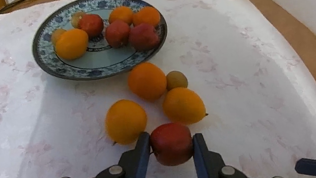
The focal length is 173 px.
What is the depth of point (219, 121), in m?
0.170
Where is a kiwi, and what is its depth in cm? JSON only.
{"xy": [177, 80], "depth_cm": 16.2}
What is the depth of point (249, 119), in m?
0.178
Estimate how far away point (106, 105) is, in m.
0.156
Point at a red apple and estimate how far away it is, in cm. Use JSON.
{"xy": [171, 144], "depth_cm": 10.9}
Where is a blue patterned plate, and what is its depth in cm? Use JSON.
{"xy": [48, 64], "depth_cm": 15.0}
